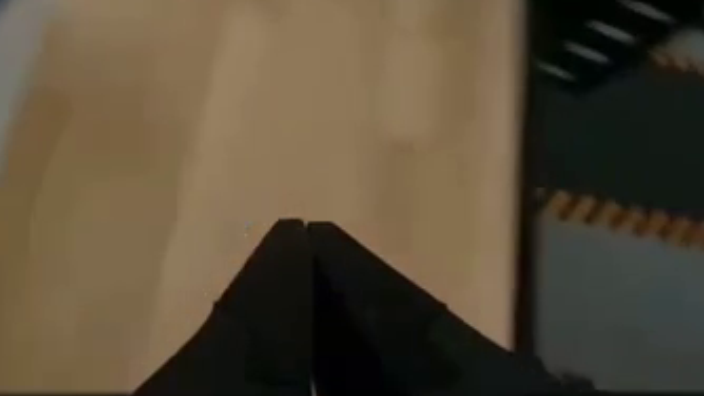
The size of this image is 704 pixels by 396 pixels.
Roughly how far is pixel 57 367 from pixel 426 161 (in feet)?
1.009

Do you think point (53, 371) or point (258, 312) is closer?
point (258, 312)

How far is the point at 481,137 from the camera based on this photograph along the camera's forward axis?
1.897 ft

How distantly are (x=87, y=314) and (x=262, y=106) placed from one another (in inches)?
7.66

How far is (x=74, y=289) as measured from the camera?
408mm

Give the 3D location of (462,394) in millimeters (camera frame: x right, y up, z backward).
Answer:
(9, -16, -61)

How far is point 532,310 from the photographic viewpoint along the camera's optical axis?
0.545 meters

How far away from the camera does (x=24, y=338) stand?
387 millimetres

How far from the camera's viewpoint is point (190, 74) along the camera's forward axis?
48.5 cm

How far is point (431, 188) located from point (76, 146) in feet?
0.873

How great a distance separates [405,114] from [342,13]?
0.099 m

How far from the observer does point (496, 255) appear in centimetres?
54.7

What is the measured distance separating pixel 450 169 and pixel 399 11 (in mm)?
145

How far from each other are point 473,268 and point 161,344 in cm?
24.0

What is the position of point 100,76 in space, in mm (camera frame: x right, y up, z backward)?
(-176, 84, -455)

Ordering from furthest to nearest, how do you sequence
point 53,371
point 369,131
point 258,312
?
1. point 369,131
2. point 53,371
3. point 258,312

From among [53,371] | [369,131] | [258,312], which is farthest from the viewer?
[369,131]

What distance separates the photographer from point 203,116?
1.574 ft

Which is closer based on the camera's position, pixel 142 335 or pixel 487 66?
pixel 142 335

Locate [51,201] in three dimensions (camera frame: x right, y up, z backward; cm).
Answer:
(-19.1, -0.3, -41.6)

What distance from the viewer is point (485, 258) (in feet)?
1.781

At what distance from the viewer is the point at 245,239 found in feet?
1.527

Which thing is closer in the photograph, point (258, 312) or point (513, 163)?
point (258, 312)
